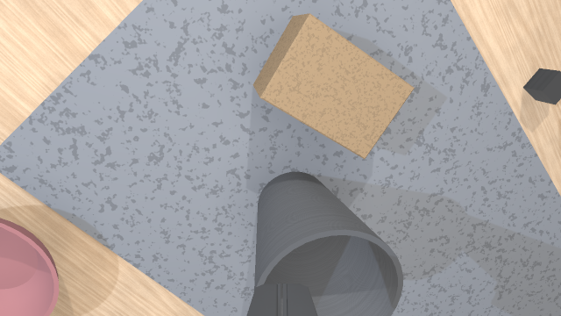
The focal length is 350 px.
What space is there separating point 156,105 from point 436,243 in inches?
10.20

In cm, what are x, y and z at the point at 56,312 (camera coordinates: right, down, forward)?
(-17.6, 12.2, 27.4)

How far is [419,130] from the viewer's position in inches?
10.51

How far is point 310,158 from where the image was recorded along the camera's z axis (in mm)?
261

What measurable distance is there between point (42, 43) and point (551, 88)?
344 millimetres

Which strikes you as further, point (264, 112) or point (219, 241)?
point (219, 241)

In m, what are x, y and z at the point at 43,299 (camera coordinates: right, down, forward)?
(-0.169, 0.101, 0.248)

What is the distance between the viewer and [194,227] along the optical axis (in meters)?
0.27

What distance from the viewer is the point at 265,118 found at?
245 millimetres

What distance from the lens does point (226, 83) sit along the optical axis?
232 mm

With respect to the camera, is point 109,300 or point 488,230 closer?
point 109,300

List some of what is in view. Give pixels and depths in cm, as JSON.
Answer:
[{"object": "block", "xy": [545, 86], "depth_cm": 25.3}, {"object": "box", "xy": [330, 85], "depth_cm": 19.4}, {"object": "cup", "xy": [325, 262], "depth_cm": 24.5}]

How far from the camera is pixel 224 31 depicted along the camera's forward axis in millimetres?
221

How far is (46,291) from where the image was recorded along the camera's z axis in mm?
248

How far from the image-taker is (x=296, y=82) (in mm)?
191

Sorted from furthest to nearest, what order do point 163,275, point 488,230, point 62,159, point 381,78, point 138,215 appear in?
point 488,230 → point 163,275 → point 138,215 → point 62,159 → point 381,78

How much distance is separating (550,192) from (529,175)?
0.107 ft

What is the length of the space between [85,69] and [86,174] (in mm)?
70
